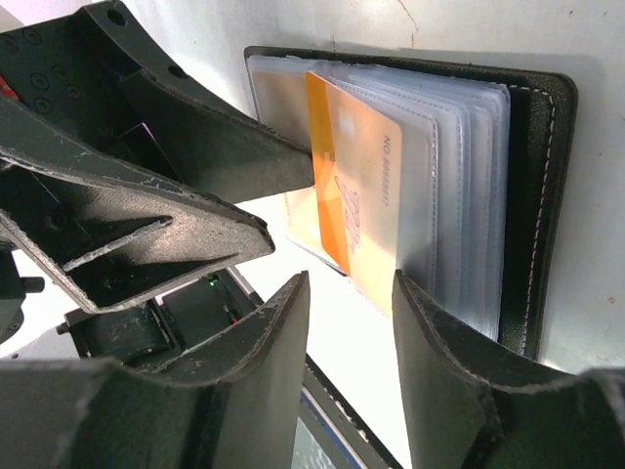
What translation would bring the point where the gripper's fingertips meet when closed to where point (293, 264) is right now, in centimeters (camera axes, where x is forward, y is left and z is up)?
(12.9, 2.6, -0.2)

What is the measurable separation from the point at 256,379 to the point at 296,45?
0.14 metres

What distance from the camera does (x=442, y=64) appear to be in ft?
0.35

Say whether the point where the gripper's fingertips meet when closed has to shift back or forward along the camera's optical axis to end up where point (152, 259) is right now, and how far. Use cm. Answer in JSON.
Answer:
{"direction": "forward", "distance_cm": 1.9}

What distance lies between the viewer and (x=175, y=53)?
309 mm

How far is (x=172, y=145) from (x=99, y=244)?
0.202 ft

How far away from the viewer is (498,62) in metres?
0.09

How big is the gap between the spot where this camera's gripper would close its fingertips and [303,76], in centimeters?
7.9

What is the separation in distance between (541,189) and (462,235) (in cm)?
2.4

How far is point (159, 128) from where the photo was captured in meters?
0.20

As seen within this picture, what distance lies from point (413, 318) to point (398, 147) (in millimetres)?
49

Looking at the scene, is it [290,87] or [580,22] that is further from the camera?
[290,87]

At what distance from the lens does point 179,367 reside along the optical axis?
74mm

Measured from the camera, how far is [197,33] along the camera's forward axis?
256mm

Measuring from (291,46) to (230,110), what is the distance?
0.04 metres

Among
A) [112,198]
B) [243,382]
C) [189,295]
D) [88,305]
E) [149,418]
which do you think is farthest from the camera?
[189,295]

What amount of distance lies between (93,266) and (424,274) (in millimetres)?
126

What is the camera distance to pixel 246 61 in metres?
0.20

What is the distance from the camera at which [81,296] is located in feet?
0.56

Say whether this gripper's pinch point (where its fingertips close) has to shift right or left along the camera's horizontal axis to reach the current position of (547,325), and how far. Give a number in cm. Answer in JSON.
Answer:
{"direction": "right", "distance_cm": 5.2}

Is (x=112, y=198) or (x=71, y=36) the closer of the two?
(x=112, y=198)

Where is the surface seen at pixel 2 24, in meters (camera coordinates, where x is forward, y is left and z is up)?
(0.192, 0.130, 0.089)

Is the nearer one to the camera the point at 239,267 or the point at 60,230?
the point at 60,230

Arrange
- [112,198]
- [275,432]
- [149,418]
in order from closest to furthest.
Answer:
[149,418] < [275,432] < [112,198]

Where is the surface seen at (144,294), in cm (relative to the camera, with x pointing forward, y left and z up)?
(16.6, 6.3, -2.3)

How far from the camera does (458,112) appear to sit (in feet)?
0.31

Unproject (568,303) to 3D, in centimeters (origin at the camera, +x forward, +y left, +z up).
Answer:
(10.3, -6.7, -1.8)
